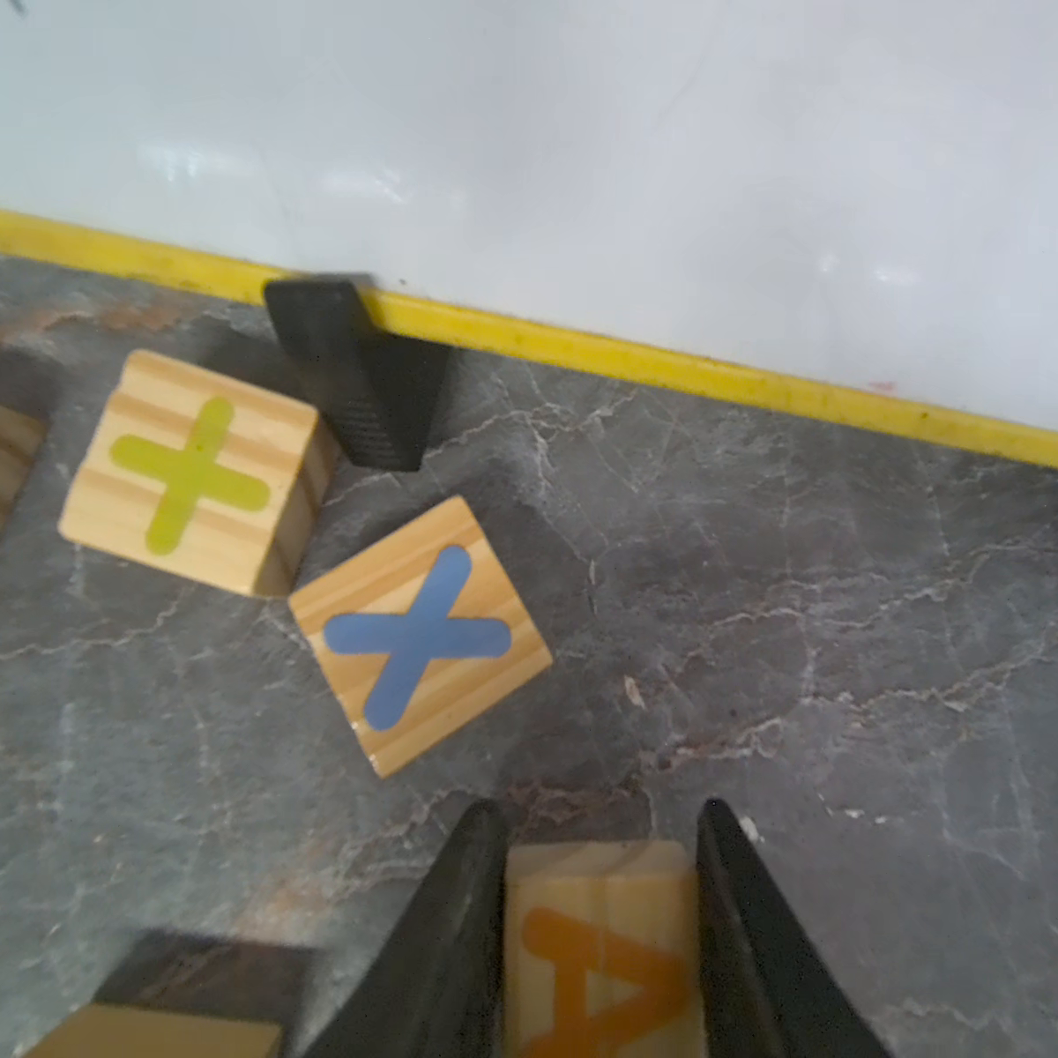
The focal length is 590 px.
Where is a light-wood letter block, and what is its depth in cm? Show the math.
Location: (418, 626)
Edges: (332, 688), (509, 582)
Span in the image = sqrt((509 - 332)^2 + (688 - 582)^2) = 206 px
True span ≈ 2.9 cm
Distance from the camera = focal length * true span / span in the image = 590 * 2.9 / 206 = 8.3 cm
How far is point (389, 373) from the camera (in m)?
0.088
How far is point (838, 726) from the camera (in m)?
0.109
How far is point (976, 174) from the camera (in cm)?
7.2
